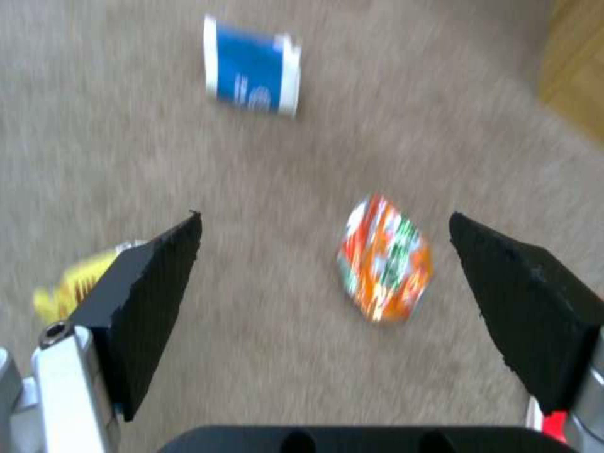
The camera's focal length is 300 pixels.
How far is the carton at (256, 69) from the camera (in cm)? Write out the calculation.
Actual size ≈ 10.9 cm
Opposite edges: (203, 57), (300, 79)
Size in the image = √((300 − 203)² + (79 − 57)²) = 99 px
Distance = focal length × actual size ÷ size in the image = 300 × 10.9 ÷ 99 = 33.0 cm
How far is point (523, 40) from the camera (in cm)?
49.9
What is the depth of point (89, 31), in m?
0.34
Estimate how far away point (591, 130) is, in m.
0.45
